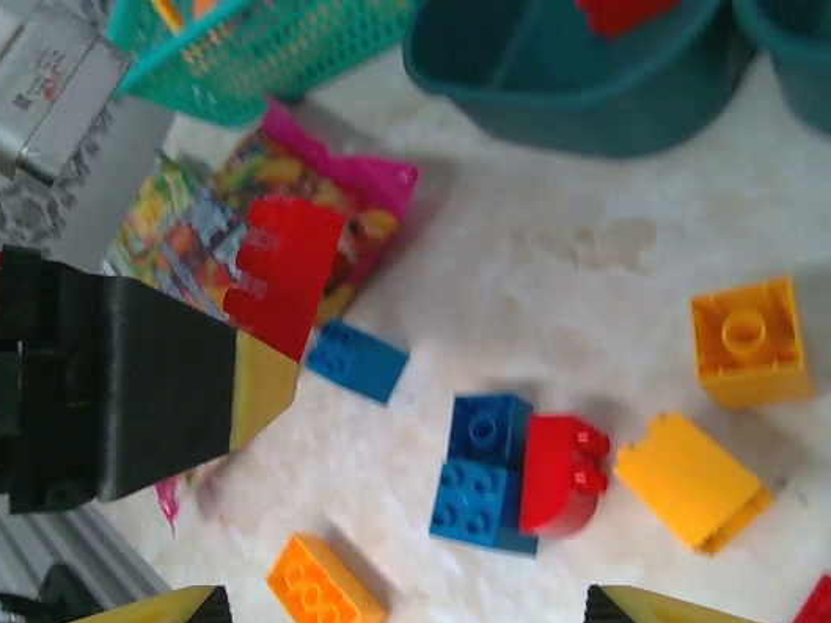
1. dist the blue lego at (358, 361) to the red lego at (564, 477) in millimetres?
126
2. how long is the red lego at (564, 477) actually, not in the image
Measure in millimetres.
48
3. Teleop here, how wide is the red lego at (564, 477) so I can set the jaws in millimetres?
33
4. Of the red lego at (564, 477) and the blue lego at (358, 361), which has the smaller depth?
red lego
